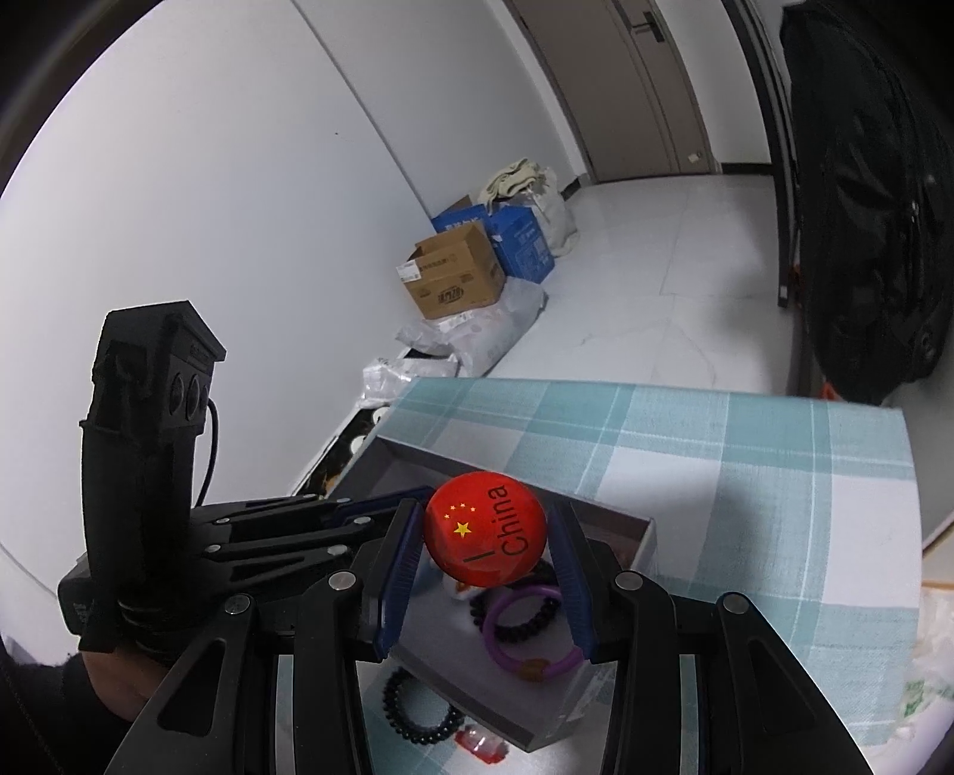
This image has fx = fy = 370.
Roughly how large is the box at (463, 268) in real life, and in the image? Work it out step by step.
Physical size ~ 29.4 cm
Endpoints: (408, 292), (495, 256)
Size in pixels = sqrt((495 - 408)**2 + (292 - 256)**2) = 94 px
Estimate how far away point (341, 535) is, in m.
0.122
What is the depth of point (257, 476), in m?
0.882
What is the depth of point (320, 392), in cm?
101.1
